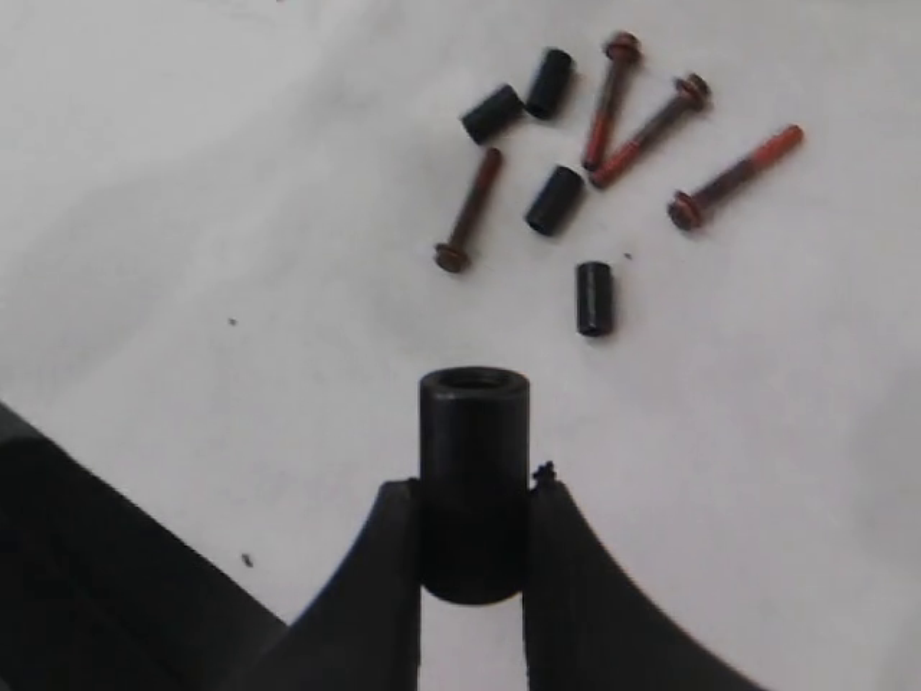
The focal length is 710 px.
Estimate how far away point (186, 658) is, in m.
0.383
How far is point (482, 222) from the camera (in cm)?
40.2
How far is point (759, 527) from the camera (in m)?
0.315
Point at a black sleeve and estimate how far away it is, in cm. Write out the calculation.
Pixel: (475, 459)
Opposite edges: (473, 367), (473, 605)
Apparent size = 605 − 367 = 238 px
Physical size ≈ 3.7 cm
Distance = focal length × physical size ÷ apparent size = 710 × 3.7 ÷ 238 = 11.0 cm
